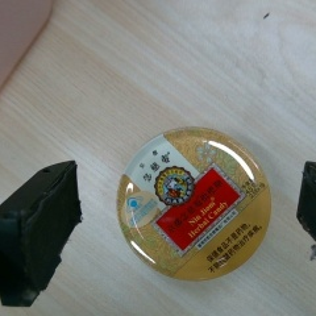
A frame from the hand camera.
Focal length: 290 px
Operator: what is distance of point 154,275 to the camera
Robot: Around 154 mm.
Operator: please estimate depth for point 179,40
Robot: Estimated at 151 mm.
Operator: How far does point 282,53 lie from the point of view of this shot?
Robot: 145 mm or so.
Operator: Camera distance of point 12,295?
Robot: Roughly 67 mm.
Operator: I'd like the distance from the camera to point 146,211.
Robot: The depth is 130 mm.
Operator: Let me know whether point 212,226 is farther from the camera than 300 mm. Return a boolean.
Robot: false
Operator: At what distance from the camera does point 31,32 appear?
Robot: About 151 mm.
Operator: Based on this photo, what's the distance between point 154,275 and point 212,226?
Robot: Roughly 50 mm.
